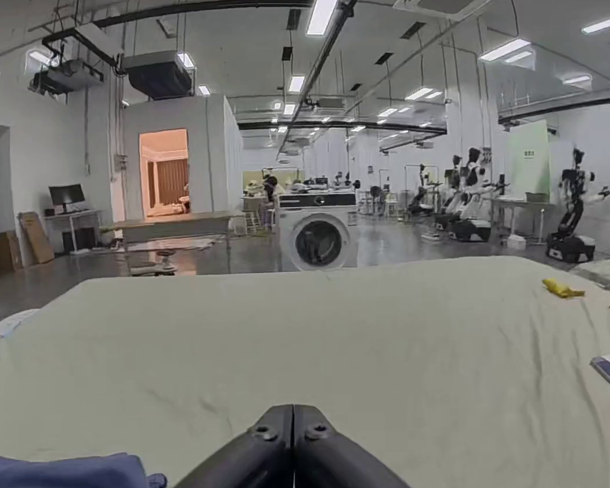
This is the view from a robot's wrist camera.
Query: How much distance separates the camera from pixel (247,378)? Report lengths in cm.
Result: 54.3 cm.
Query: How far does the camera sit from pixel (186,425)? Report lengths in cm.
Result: 40.7 cm.
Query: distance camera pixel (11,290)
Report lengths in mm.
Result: 2914 mm.
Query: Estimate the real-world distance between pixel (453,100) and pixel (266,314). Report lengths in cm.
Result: 807.1 cm.
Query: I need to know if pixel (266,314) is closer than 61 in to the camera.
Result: Yep.
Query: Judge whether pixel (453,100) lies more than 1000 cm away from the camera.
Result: Nope.
